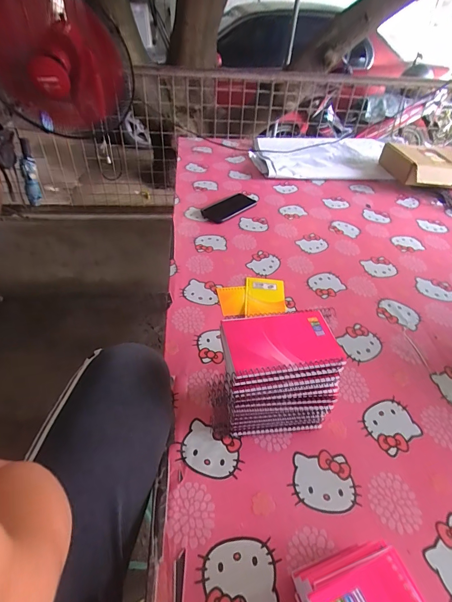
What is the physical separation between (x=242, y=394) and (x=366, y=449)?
0.223 meters

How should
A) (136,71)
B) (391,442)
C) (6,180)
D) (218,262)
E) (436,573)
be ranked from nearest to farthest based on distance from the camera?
(436,573)
(391,442)
(218,262)
(136,71)
(6,180)

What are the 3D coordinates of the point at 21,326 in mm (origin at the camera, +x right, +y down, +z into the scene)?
(-1122, 143, 1811)

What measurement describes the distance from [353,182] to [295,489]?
0.990 m

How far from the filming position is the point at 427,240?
88.1cm

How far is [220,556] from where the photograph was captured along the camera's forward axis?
36.7cm

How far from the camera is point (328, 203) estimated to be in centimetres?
99.8

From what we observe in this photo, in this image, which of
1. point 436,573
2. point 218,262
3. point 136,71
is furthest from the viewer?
point 136,71

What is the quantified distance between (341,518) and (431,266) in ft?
2.071

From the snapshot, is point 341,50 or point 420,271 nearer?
point 420,271

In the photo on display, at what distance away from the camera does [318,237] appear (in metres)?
0.848

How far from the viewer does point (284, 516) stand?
1.314 feet

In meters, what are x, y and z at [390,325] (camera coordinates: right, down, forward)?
(0.323, 0.048, 0.646)

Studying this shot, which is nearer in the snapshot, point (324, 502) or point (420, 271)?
point (324, 502)

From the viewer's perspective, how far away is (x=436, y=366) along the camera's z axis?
0.578 metres

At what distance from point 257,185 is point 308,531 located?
3.030ft

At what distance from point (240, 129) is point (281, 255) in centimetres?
83.8

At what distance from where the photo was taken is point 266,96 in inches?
51.32

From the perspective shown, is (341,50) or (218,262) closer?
(218,262)

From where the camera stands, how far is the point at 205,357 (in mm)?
560

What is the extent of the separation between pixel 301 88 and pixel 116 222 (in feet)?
3.249

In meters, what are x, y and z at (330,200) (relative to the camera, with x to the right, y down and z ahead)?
(0.319, -0.308, 1.006)

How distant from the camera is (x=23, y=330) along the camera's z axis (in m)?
1.813
